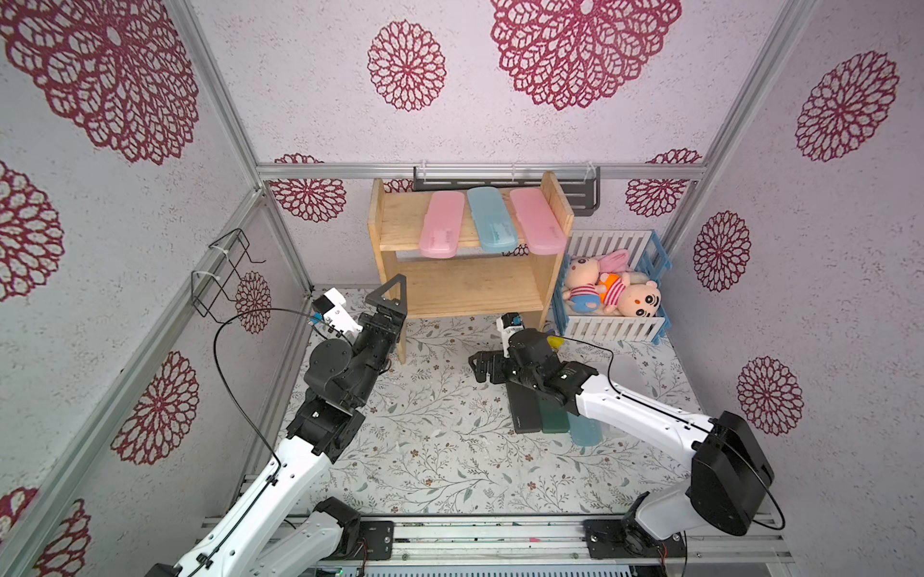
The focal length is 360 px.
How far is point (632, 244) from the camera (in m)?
1.13
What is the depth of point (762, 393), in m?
0.81
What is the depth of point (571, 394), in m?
0.58
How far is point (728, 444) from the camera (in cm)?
48.6
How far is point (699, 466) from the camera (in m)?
0.43
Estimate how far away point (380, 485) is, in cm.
83.1
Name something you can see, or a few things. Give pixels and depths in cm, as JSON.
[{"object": "cartoon boy plush doll", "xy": [619, 297], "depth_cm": 105.1}, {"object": "pink rabbit plush doll", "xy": [583, 294], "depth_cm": 107.0}, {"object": "aluminium base rail", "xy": [597, 546], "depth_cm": 74.1}, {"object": "white and blue toy crib", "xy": [649, 261], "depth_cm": 115.4}]
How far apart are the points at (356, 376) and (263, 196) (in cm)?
73.7
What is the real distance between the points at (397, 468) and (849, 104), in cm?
113.1
